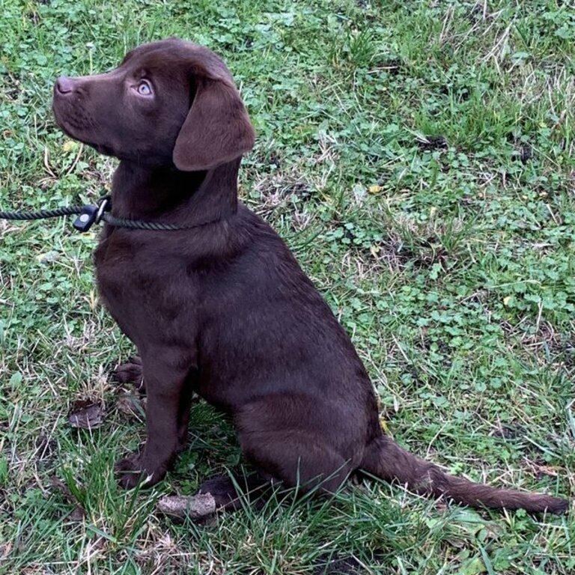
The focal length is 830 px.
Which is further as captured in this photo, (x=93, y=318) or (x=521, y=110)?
(x=521, y=110)

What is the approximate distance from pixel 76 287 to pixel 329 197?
137 cm

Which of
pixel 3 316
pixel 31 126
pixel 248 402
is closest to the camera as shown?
pixel 248 402

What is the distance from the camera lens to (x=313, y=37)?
4973mm

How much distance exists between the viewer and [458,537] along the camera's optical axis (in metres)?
3.00

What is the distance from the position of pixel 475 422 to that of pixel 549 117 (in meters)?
2.02

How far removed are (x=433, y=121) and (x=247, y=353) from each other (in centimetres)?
228

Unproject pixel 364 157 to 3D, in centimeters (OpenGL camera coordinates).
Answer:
(41, 70, -447)

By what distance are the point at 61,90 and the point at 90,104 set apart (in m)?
0.12

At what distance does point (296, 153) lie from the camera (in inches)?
176

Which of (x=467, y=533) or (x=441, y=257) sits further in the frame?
(x=441, y=257)

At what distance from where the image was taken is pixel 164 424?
2.96 m

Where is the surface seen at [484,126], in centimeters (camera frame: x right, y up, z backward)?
(108, 88, -453)

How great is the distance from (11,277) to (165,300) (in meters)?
1.28

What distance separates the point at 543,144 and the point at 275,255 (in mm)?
2258

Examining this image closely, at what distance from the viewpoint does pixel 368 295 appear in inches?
154

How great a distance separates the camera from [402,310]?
3844mm

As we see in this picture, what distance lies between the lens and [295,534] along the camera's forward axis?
2.89 m

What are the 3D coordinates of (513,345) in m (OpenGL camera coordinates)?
(1.03, -0.26, -3.76)

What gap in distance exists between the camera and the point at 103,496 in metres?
2.87

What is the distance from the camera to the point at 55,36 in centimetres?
473

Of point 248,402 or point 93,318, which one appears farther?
point 93,318

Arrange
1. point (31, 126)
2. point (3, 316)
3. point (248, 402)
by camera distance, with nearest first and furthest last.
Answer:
point (248, 402)
point (3, 316)
point (31, 126)
